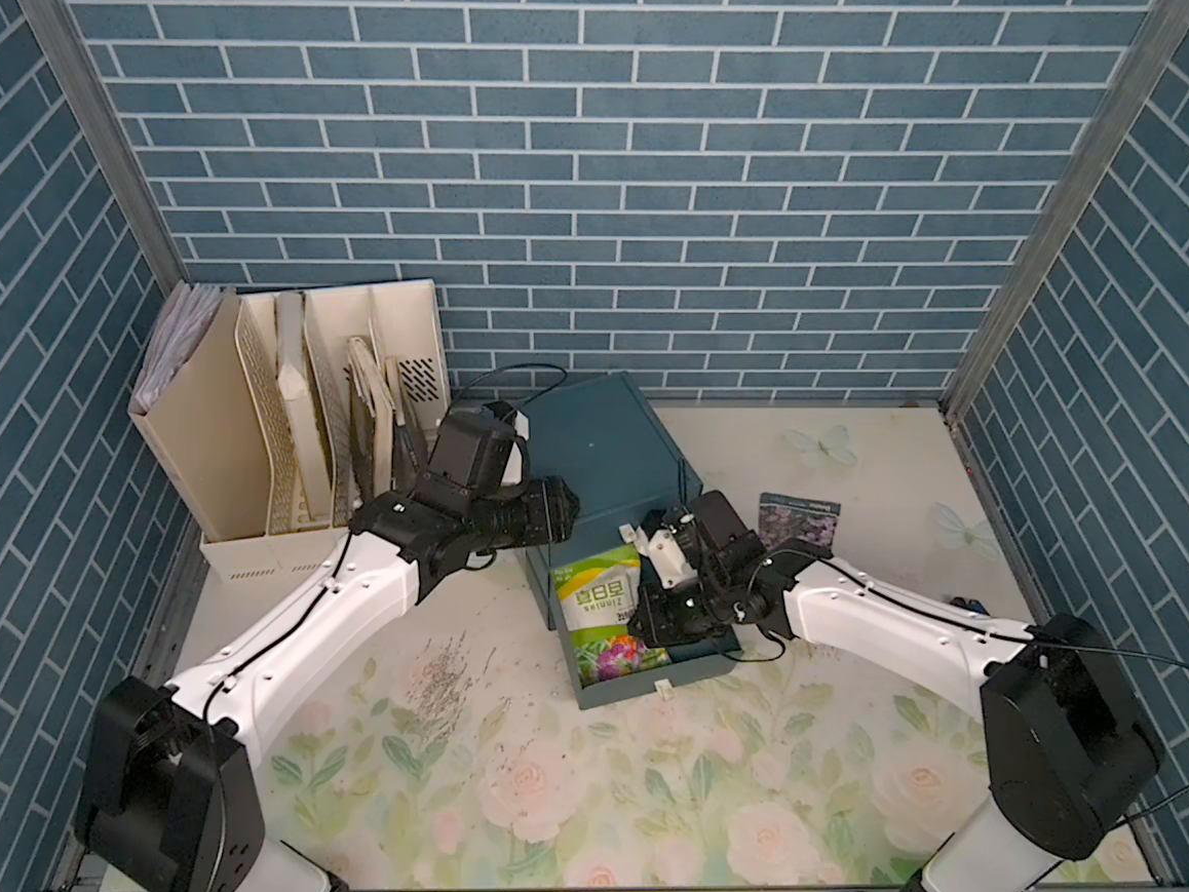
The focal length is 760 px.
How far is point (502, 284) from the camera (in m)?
1.096
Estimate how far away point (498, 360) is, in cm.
121.0
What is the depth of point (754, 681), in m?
0.942
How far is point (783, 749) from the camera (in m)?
0.885
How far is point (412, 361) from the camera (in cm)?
110.9
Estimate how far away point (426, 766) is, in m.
0.869
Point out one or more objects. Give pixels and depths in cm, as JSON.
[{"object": "beige folder with papers", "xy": [200, 409], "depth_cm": 96.8}, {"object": "white file organizer rack", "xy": [359, 390], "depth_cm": 96.1}, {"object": "white book in rack", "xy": [295, 377], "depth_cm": 88.9}]
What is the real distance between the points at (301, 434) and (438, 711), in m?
0.381
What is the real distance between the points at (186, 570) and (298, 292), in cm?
43.8
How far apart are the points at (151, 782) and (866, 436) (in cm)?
108.4
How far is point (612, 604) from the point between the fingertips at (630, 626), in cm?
3.4
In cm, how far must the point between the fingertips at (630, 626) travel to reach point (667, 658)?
5.9
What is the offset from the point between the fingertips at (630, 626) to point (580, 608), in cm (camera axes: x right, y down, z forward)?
-5.9, -2.0, 0.7
